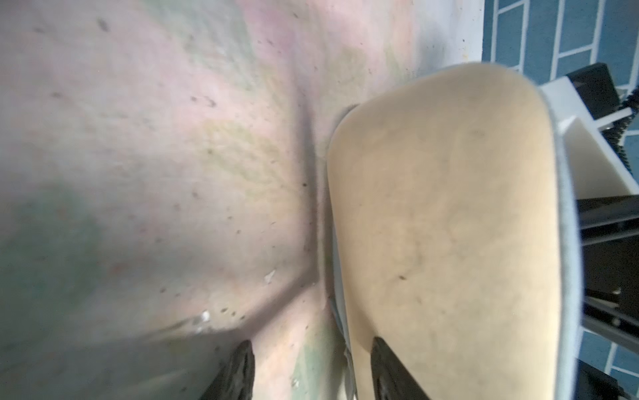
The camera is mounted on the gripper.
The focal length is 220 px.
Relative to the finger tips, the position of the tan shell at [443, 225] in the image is higher.
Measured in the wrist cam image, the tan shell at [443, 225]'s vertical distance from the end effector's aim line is 49 millimeters up.
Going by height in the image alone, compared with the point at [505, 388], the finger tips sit higher.
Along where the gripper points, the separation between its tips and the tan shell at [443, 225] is 6 millimeters.
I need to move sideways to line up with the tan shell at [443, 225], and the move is 46 millimeters right.
